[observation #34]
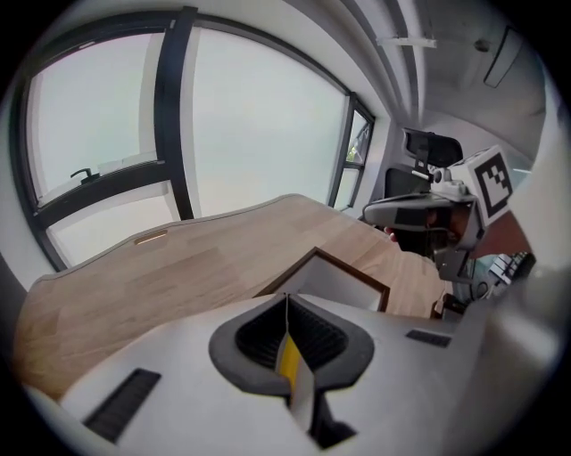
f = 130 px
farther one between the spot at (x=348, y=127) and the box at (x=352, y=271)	spot at (x=348, y=127)
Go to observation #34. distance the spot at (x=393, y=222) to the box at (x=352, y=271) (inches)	3.3
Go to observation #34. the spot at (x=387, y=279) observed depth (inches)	10.7
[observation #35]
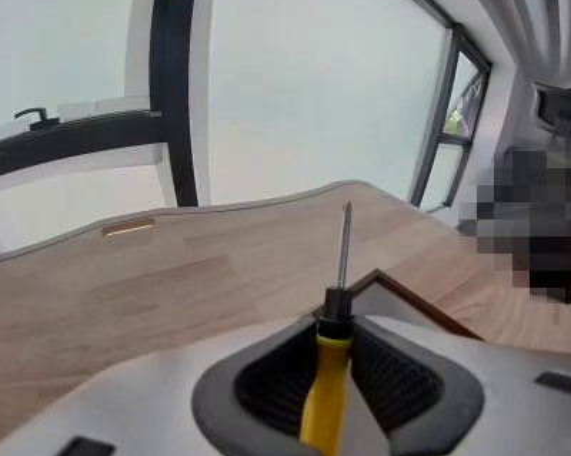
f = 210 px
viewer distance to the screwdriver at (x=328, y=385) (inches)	3.8
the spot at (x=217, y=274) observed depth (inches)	13.0
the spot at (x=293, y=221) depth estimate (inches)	18.2
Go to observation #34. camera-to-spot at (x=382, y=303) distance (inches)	5.0
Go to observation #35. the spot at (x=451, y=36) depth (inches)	35.7
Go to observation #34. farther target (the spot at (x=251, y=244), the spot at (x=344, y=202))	spot at (x=344, y=202)
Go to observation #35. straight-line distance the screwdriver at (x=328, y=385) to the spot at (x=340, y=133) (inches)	44.6
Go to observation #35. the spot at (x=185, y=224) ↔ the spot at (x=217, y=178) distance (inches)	19.7
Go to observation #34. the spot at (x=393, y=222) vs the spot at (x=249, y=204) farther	spot at (x=249, y=204)
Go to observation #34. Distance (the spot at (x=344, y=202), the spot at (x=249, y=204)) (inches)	71.7
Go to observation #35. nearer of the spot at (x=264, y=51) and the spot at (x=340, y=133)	spot at (x=264, y=51)
